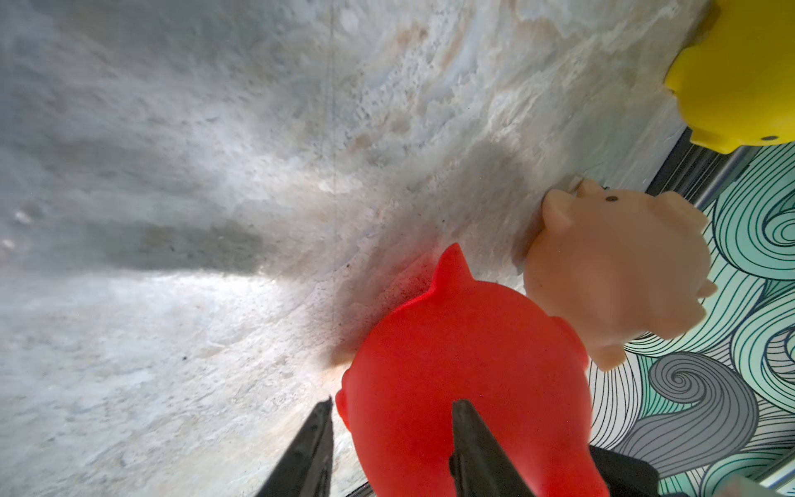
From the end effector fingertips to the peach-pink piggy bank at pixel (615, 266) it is 0.17 m.
